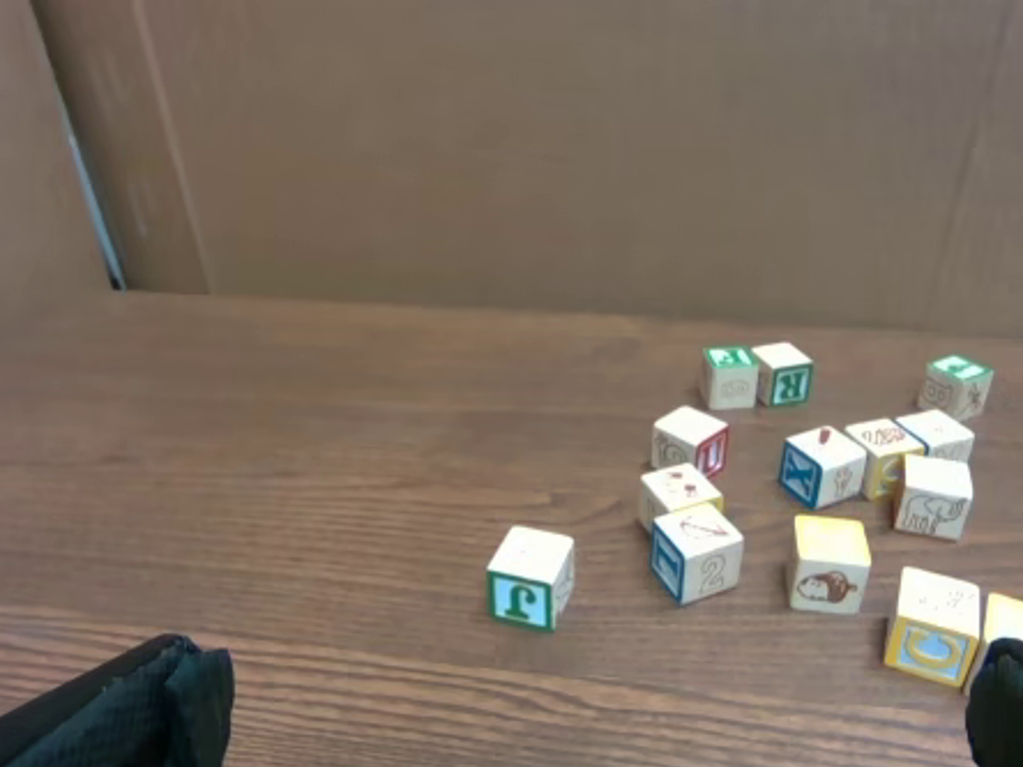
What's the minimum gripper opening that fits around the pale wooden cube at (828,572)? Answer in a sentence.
That'd be about 0.032 metres.
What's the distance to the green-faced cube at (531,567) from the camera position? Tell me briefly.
Maybe 0.315 metres.
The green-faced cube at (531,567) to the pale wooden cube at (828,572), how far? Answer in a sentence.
I get 0.126 metres.
